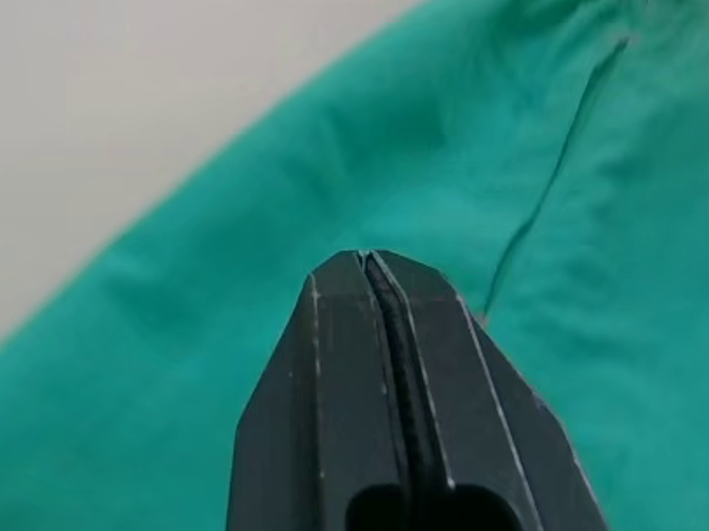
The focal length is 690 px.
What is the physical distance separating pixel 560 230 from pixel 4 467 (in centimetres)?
12.4

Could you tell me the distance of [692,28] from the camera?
23.2 cm

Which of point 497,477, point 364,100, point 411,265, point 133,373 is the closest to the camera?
point 497,477

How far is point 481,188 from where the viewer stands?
0.571ft

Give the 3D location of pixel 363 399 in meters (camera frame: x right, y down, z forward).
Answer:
(0.001, 0.012, 0.064)

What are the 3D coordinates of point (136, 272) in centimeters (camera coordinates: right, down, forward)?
(-4.1, 0.1, 12.6)

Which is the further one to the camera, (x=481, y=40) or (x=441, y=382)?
(x=481, y=40)

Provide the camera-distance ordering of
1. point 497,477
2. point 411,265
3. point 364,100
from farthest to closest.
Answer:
point 364,100, point 411,265, point 497,477

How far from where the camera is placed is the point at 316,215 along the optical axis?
154 millimetres

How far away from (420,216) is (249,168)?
0.04 metres

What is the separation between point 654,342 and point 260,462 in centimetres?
10.8

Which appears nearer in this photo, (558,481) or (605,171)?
(558,481)

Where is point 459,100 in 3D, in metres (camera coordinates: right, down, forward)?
(0.029, -0.047, 0.194)

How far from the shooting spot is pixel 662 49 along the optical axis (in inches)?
8.80

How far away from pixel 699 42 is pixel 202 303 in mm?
188

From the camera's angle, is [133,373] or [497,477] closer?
[497,477]

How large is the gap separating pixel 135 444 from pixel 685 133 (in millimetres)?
164

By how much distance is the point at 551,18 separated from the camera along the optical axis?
0.758 feet

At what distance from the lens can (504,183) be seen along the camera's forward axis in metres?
0.18

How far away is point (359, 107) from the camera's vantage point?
17.2 cm

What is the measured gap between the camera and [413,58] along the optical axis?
186 millimetres

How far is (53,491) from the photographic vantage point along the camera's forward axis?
105mm

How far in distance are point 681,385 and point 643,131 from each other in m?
0.08
